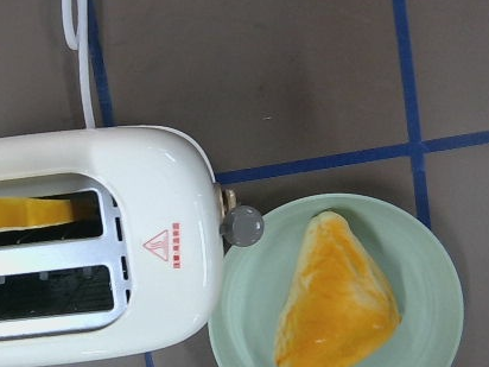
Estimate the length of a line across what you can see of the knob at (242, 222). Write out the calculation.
Physical size ≈ 2.4 cm
Edges: (242, 206), (242, 246)
Apparent size = 246 - 206 = 40 px
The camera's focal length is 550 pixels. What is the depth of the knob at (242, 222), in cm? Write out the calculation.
Depth = focal length * physical size / apparent size = 550 * 2.4 / 40 = 33.0 cm
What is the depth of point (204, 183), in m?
0.299
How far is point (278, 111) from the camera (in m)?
0.440
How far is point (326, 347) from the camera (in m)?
0.418
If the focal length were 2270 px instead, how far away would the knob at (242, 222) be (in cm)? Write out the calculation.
Depth = focal length * physical size / apparent size = 2270 * 2.4 / 40 = 136.2 cm
